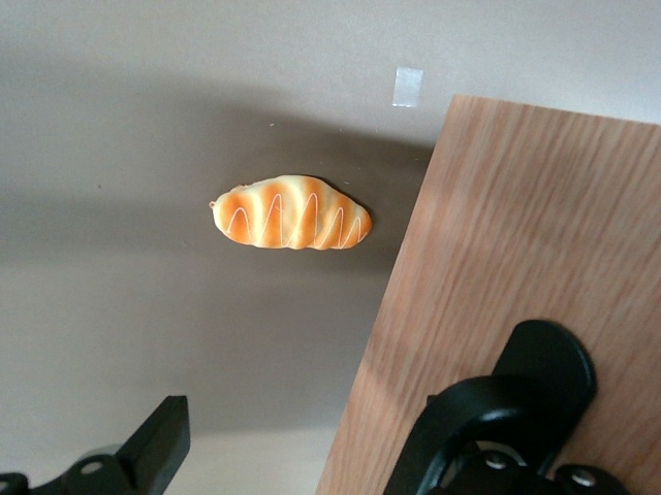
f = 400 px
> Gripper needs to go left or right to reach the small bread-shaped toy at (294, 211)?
left
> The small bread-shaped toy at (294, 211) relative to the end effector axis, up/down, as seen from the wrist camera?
up 0.059 metres
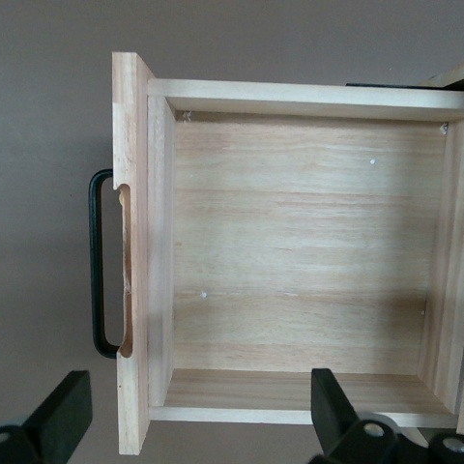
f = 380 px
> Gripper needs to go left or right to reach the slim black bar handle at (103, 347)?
left
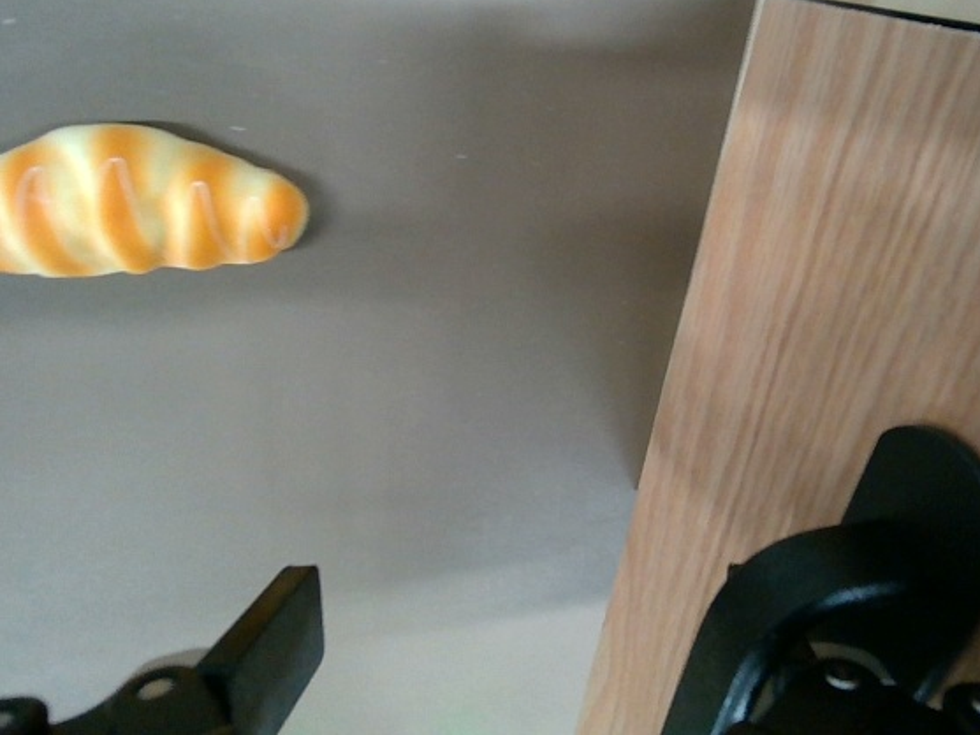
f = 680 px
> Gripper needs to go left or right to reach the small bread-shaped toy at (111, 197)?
left
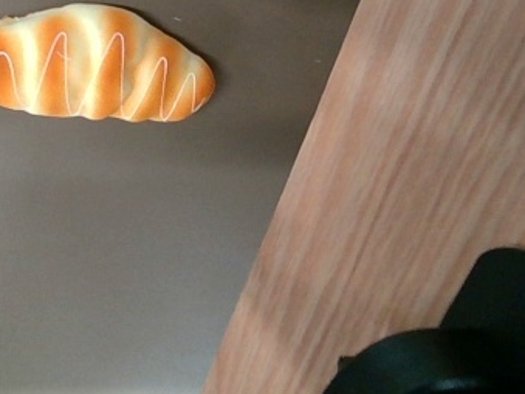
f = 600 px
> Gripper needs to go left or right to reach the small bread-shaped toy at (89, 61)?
left
